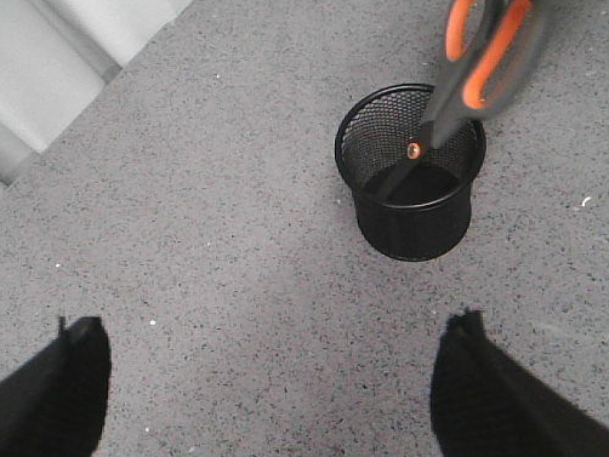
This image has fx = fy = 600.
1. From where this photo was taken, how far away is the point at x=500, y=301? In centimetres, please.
41.2 centimetres
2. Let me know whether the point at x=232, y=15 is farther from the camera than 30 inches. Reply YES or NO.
NO
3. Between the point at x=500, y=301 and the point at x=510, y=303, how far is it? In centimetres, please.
0.6 centimetres
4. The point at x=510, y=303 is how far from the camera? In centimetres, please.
41.0 centimetres
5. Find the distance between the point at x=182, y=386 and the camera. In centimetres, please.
42.7 centimetres
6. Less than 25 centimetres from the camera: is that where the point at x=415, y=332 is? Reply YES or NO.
NO
